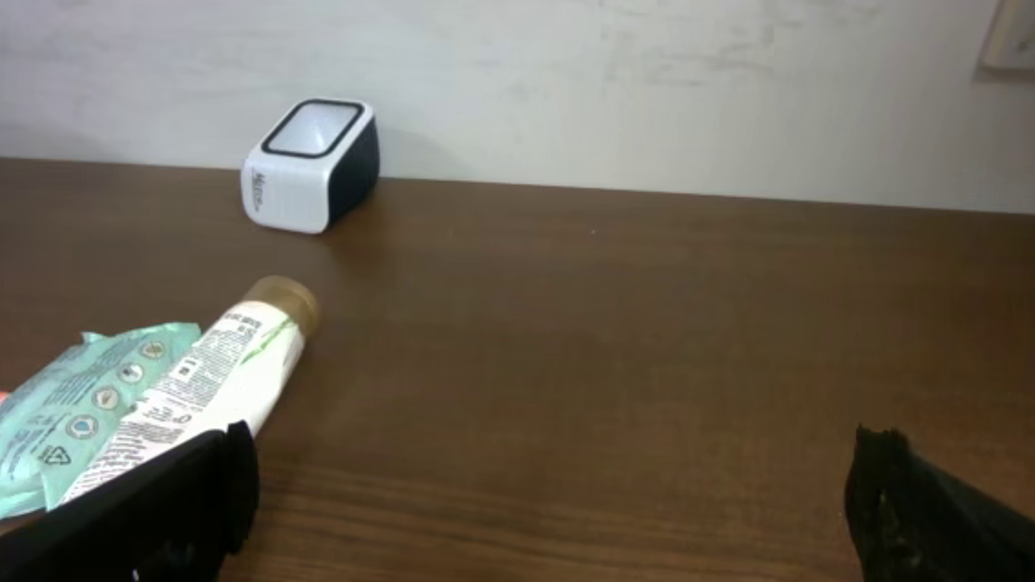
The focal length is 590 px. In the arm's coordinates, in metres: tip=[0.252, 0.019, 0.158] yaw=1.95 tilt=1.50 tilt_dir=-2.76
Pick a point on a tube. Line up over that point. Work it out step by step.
Tube: at (221, 384)
Going straight down, the gripper lands: below the image
Offset right in the image ≈ -0.163 m
Offset up in the image ≈ 0.167 m
Image right, in the arm's axes = (cos(yaw), sin(yaw)) = (cos(1.95), sin(1.95)) = (-0.370, 0.929)
Image up, in the arm's axes = (-sin(yaw), cos(yaw)) = (-0.929, -0.370)
Move = offset right * image right + offset up * image up = -0.163 * (-0.370, 0.929) + 0.167 * (-0.929, -0.370) = (-0.095, -0.213) m
Target = tip + move = (0.252, 0.019) + (-0.095, -0.213) = (0.157, -0.194) m
Length of the move = sqrt((-0.095)^2 + (-0.213)^2) = 0.233 m
Lined up to begin with (within 0.02 m)? 0.233 >= 0.02, so no
